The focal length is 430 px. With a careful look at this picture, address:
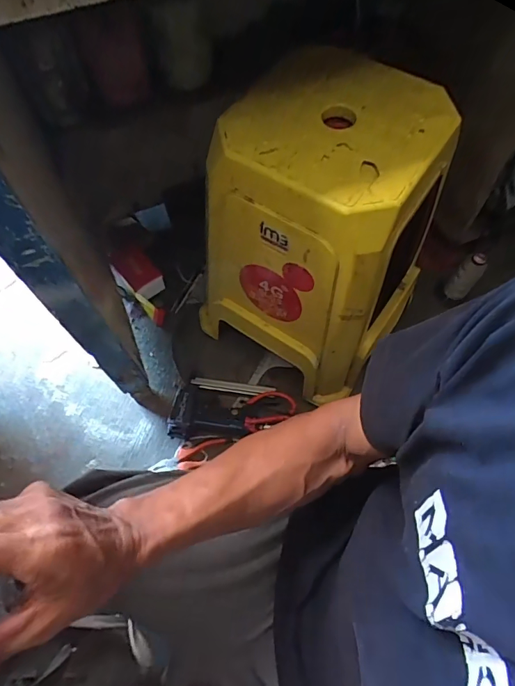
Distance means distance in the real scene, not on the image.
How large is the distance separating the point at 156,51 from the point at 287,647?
81.9cm

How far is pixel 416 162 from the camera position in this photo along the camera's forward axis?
516mm

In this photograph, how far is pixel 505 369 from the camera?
249 mm

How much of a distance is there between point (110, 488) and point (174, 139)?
674 mm

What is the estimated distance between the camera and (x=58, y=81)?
646 millimetres

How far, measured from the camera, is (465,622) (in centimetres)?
21.6

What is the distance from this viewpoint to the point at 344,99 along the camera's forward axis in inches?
21.44

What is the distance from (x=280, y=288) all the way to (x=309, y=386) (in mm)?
244

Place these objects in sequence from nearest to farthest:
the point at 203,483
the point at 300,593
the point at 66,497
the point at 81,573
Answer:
the point at 81,573 < the point at 66,497 < the point at 203,483 < the point at 300,593

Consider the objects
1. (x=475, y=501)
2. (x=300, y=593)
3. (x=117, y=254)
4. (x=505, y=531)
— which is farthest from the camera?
(x=117, y=254)

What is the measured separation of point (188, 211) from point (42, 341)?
49.2cm

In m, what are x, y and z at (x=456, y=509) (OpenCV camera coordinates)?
(0.114, 0.096, 0.244)

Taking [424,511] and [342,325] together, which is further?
[342,325]

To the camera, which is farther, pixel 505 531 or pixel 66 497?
pixel 66 497

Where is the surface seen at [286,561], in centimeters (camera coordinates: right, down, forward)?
(3.4, 25.8, 50.4)

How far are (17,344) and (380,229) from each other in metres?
0.944

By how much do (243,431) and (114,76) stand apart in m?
0.653

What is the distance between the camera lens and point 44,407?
2.827ft

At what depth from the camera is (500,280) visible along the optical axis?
1.087 meters

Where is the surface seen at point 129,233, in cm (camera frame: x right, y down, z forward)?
(-30.2, -25.9, 100.7)

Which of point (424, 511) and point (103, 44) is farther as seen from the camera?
point (103, 44)

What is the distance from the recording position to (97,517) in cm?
30.5

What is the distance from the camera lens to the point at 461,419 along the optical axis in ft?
0.839
